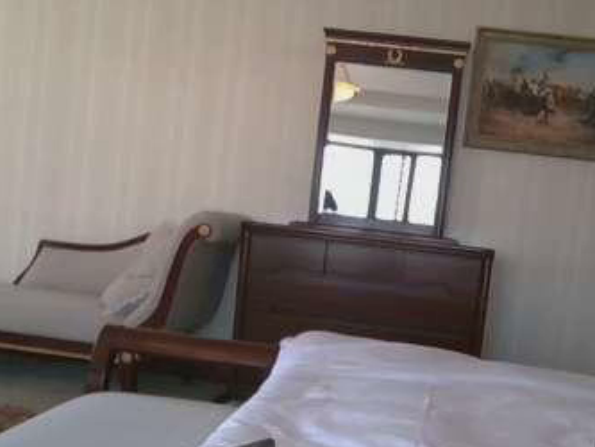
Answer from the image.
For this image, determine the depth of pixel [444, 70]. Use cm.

Approximately 357 centimetres

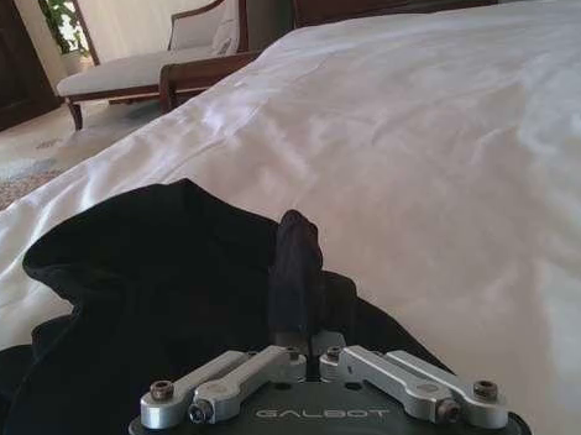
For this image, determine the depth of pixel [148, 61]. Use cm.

Approximately 352 centimetres

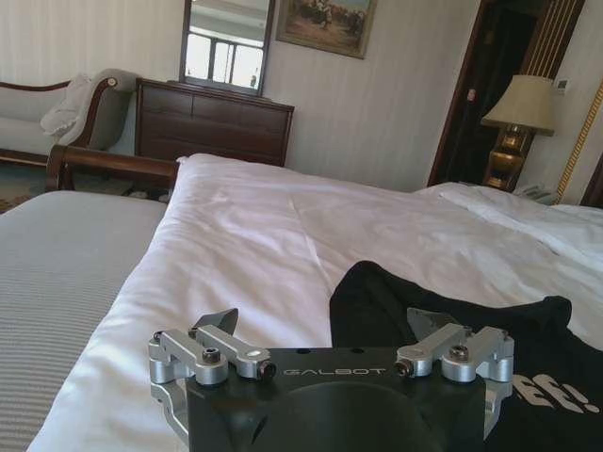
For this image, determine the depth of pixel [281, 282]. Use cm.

Approximately 58 centimetres

